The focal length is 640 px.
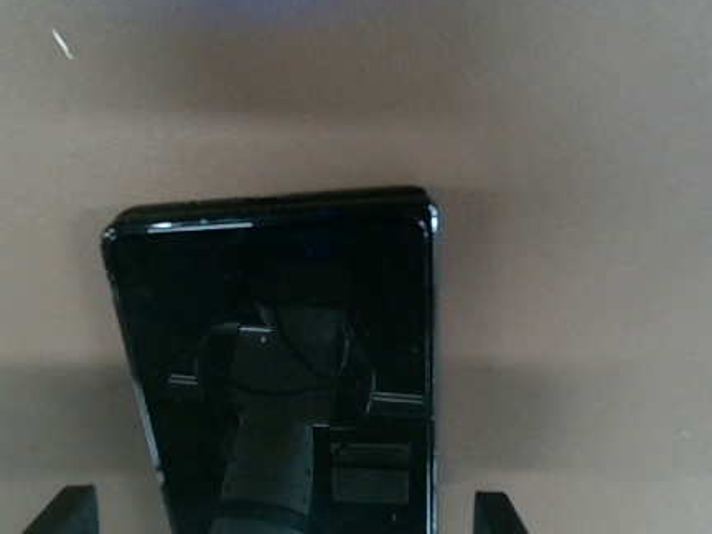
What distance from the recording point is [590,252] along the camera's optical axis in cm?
14.9

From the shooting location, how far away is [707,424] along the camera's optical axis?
0.568ft

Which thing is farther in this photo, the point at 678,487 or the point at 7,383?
the point at 678,487

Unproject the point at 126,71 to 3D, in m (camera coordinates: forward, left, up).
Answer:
(0.126, 0.046, 0.039)

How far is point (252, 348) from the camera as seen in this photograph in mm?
145

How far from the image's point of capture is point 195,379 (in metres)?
0.149

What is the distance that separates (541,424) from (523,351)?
0.024 meters

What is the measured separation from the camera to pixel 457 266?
0.149 m

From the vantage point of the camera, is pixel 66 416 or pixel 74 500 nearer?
pixel 74 500

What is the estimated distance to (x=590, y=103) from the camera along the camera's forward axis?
134mm

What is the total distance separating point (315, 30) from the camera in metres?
0.125

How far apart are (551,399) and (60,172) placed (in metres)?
0.131

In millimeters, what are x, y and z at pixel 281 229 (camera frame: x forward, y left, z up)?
(134, 16, 8)

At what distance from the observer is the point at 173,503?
164mm

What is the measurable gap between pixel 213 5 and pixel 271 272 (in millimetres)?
55

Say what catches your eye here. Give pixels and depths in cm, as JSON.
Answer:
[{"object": "phone", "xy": [289, 427], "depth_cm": 15.4}]

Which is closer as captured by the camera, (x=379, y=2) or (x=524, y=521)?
(x=379, y=2)
